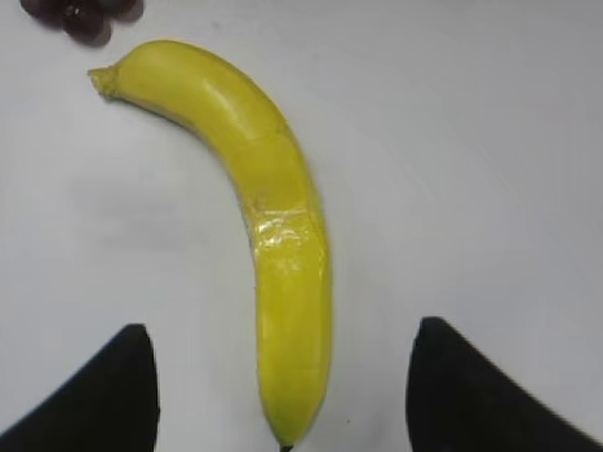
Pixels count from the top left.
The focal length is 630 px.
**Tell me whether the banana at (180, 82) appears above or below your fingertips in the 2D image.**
above

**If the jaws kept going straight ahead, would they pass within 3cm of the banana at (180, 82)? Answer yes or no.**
no

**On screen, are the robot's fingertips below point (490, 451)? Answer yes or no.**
no

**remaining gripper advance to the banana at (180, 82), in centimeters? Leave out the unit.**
16.9

